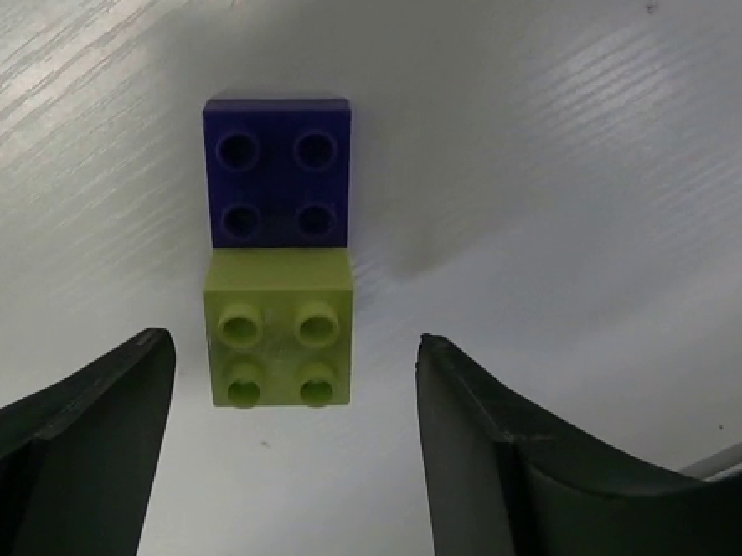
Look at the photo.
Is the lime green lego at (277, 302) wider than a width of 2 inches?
no
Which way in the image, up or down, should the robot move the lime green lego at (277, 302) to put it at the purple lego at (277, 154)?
up
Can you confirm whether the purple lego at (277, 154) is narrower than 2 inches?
yes
